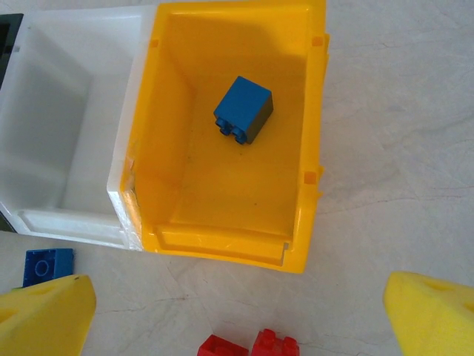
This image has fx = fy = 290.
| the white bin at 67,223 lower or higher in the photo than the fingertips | Higher. |
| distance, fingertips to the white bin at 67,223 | 191 millimeters. |
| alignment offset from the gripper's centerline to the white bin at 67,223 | Left 134 millimeters / down 61 millimeters. |
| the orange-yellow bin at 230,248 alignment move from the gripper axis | Left 4 millimeters / down 62 millimeters. |
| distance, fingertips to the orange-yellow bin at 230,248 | 114 millimeters. |
